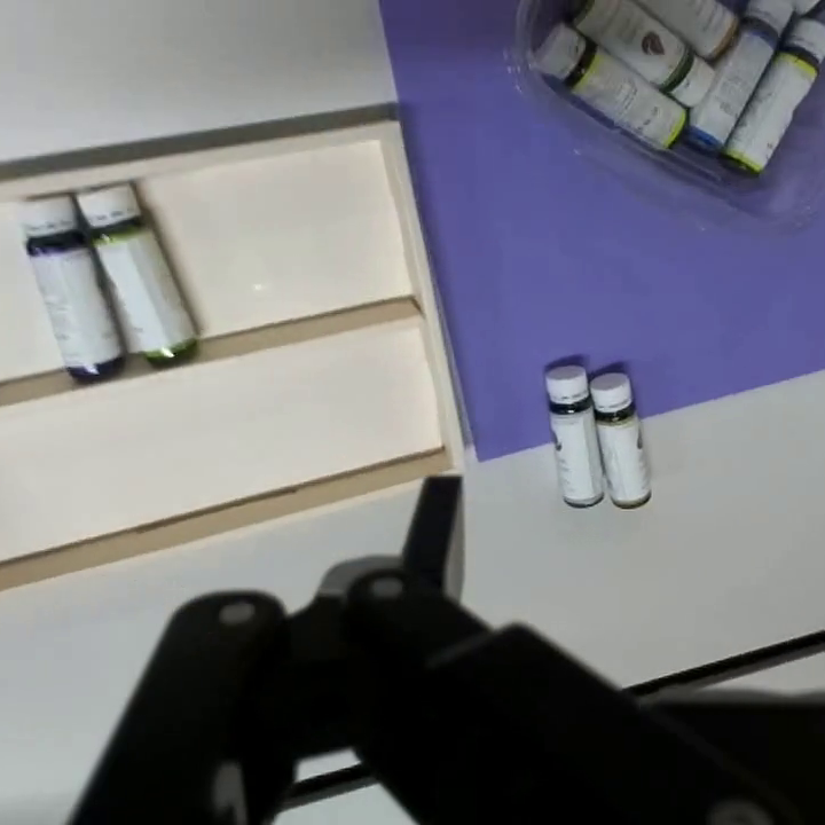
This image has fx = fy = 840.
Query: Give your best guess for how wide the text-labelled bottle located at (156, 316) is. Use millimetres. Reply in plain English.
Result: The real width of the text-labelled bottle located at (156, 316) is roughly 25 mm.
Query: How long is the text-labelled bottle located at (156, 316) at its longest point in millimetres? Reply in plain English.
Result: Lengthwise, the text-labelled bottle located at (156, 316) comes in at around 80 mm.
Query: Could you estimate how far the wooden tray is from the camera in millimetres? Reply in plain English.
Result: In this image, the depth of the wooden tray is roughly 409 mm.
